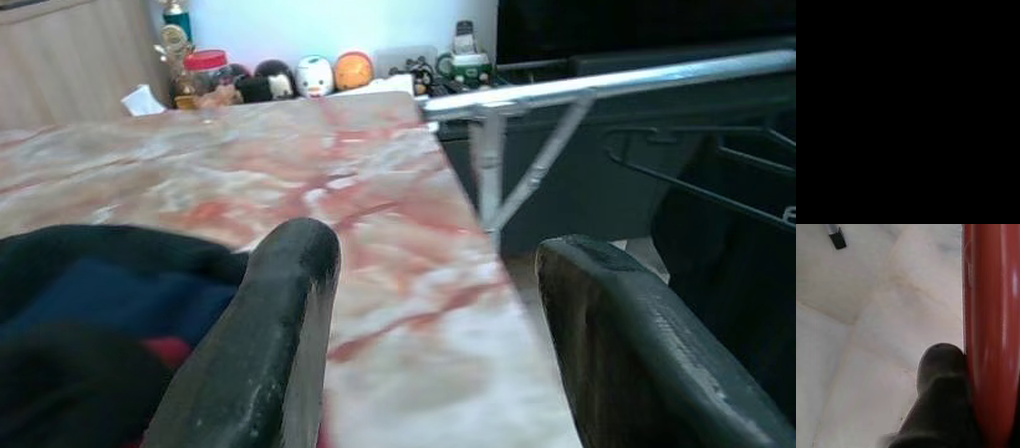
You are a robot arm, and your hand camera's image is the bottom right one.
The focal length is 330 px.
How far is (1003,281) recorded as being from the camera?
0.185 ft

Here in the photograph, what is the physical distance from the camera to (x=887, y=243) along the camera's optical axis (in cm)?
66.9

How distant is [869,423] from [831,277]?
292mm

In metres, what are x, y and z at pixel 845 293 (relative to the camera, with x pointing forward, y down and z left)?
(0.662, -0.082, 0.120)

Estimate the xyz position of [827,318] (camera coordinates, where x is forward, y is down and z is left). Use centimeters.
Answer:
(65.8, -3.4, 15.5)

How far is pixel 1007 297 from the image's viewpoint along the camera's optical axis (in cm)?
5.6

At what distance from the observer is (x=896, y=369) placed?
0.627 m

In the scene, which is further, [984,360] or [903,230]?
[903,230]

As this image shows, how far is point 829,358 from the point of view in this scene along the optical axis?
645 mm

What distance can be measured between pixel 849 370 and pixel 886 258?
0.230 meters

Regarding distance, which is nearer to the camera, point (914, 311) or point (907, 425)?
point (907, 425)

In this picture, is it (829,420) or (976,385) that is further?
(829,420)

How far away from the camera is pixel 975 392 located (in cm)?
6.0

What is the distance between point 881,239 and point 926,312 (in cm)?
17.4

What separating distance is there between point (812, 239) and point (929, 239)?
9.25 inches

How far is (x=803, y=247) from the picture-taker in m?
0.687

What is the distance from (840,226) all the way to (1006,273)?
67.7 centimetres

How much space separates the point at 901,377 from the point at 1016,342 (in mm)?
573

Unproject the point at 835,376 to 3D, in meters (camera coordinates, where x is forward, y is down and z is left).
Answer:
(0.639, 0.077, 0.138)

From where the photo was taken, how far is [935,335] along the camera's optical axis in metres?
0.630

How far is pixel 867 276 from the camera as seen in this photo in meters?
0.663
